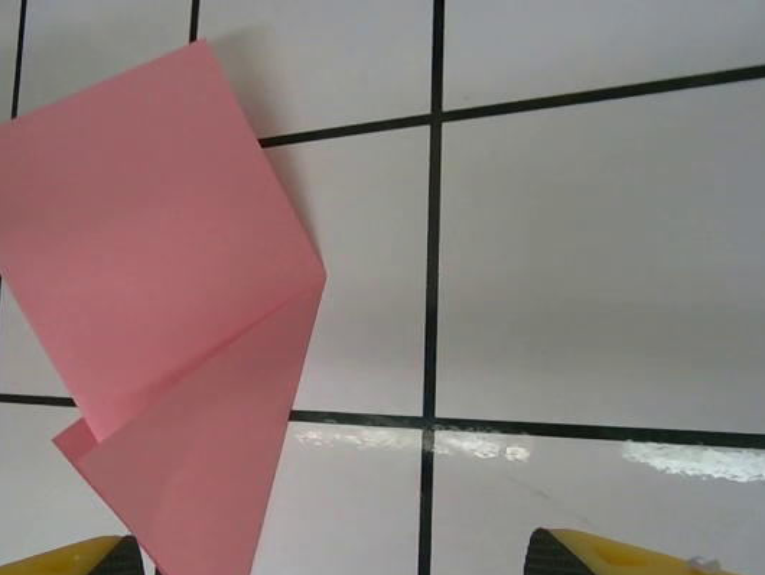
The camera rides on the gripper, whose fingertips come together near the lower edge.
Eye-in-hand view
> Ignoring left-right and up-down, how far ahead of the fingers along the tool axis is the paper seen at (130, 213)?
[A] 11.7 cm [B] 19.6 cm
A
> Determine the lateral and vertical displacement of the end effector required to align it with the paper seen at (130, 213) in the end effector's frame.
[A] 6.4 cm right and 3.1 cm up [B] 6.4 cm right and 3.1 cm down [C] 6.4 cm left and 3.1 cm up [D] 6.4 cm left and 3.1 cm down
C
